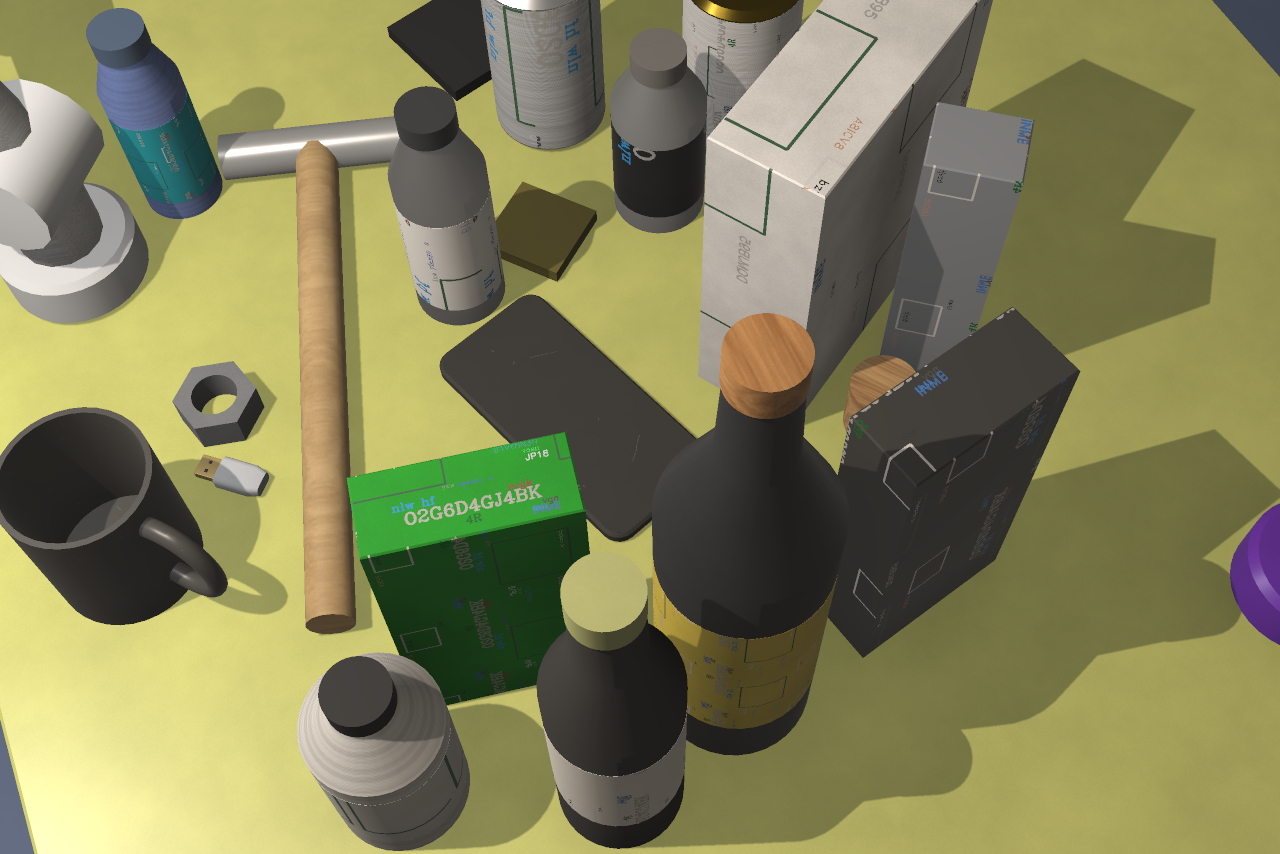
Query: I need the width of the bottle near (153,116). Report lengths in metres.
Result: 0.043 m
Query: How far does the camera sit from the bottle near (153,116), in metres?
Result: 0.819 m
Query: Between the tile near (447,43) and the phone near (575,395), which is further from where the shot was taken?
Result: the tile
